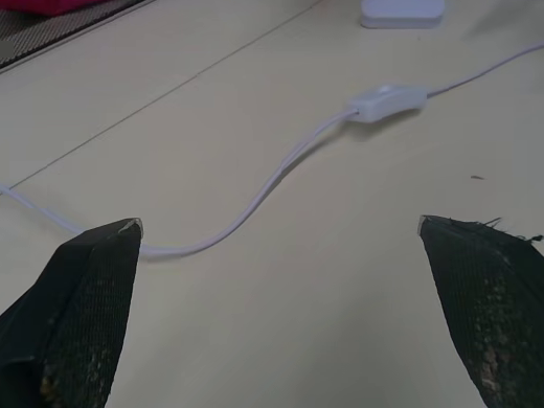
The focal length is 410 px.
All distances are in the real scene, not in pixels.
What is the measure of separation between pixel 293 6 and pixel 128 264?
42.6 centimetres

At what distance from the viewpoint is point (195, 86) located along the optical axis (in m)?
0.347

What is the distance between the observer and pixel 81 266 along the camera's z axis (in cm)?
6.9

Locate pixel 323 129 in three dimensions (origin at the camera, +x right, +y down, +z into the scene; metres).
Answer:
(0.036, -0.052, 0.285)

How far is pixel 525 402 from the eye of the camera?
69 mm

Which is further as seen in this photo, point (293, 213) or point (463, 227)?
point (293, 213)

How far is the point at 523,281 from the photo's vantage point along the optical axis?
68 millimetres

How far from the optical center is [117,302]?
0.083 metres

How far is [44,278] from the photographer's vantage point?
0.067m

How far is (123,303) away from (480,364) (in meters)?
0.073

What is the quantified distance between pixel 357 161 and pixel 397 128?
0.043 metres

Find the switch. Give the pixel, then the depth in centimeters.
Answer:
(388,103), 26.4 centimeters

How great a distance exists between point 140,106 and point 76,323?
0.308 meters

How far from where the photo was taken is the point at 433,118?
0.287 meters

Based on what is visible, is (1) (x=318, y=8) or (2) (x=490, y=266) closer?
(2) (x=490, y=266)

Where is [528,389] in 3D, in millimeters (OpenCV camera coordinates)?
(41, 30, 68)

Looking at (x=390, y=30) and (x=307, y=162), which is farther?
(x=390, y=30)

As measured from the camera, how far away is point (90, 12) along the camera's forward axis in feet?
1.625
